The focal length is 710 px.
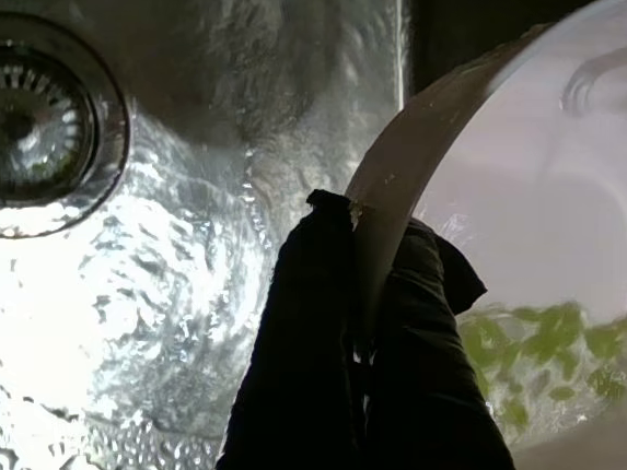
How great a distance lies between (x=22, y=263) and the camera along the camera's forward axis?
38.3cm

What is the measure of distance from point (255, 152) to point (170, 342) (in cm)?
12.5

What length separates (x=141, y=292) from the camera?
16.27 inches

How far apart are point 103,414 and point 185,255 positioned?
0.354 ft

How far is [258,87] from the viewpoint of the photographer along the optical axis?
424mm

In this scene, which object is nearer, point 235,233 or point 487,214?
point 487,214

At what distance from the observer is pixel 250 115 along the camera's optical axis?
42.5 centimetres

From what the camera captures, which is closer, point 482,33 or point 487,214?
point 487,214

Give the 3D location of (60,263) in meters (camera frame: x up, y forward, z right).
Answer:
(-0.016, 0.391, -0.141)

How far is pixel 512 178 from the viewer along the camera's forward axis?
0.580 ft

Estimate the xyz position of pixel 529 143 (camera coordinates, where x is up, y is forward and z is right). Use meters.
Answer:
(0.022, 0.175, 0.051)

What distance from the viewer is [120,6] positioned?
381mm

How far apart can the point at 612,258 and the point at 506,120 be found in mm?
47

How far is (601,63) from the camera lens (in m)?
0.165

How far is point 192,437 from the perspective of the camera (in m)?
0.441

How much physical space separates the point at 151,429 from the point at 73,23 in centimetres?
23.8

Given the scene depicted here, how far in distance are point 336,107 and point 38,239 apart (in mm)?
193

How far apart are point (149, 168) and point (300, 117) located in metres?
0.097

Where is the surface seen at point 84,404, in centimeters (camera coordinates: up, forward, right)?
(-10.1, 41.0, -13.5)

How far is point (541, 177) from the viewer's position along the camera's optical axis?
17.9 centimetres
